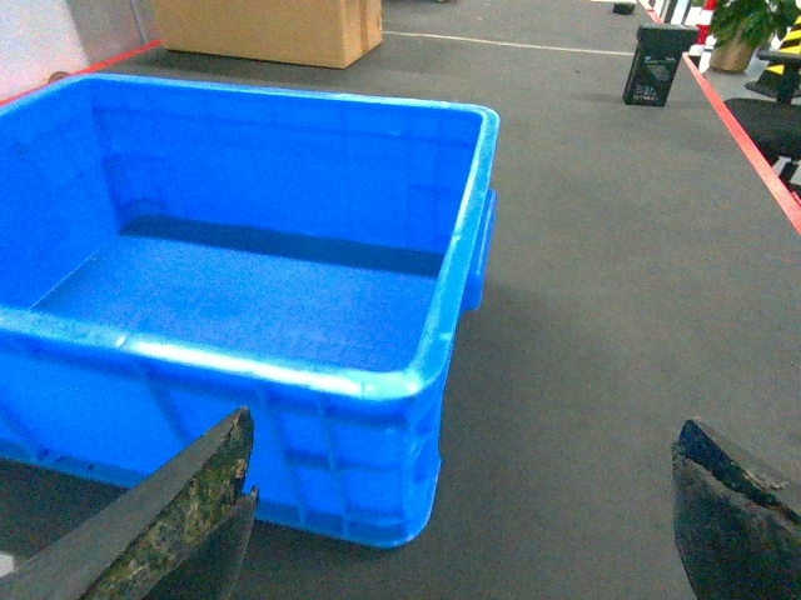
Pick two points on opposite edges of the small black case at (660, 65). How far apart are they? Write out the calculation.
True size ≈ 8.6 cm
Endpoints: (632, 59), (678, 69)
Size in pixels = √((678 − 632)² + (69 − 59)²) = 47 px
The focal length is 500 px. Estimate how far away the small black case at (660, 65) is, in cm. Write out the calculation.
Distance = focal length × true size / size in pixels = 500 × 8.6 / 47 = 91.5 cm
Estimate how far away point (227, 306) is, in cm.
48.8
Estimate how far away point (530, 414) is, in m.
0.406
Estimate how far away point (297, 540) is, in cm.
32.6
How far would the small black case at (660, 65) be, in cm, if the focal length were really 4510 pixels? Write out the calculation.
Distance = focal length × true size / size in pixels = 4510 × 8.6 / 47 = 825.2 cm
